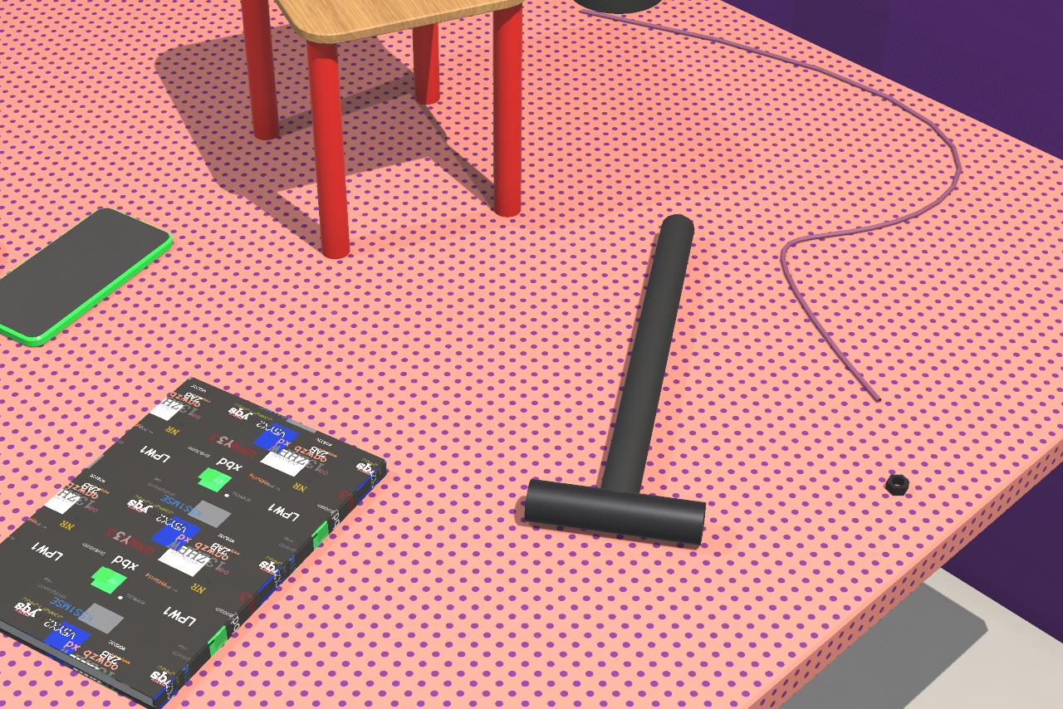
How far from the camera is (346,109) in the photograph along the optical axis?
1599mm

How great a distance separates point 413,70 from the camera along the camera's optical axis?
64.80 inches

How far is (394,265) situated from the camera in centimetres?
143.8

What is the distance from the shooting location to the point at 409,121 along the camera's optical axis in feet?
5.202

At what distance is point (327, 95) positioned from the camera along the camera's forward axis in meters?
1.353

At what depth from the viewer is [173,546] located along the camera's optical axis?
1.197m

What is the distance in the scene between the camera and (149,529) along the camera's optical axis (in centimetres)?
120.9

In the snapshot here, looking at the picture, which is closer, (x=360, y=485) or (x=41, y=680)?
(x=41, y=680)

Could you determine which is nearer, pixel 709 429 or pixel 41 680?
pixel 41 680

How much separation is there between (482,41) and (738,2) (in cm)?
46.5

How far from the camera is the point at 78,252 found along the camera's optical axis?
4.700ft

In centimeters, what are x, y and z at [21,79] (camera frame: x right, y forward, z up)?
(-42.3, 162.9, 22.8)

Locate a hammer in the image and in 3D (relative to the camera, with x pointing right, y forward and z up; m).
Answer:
[634,424], at (0.067, 1.268, -0.045)

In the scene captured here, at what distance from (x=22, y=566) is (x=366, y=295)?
1.116 ft

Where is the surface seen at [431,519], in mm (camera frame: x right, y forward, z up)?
(-63, 1236, -104)

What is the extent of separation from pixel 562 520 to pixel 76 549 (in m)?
0.297

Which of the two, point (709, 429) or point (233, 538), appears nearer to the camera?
point (233, 538)

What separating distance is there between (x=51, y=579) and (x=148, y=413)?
16.8cm
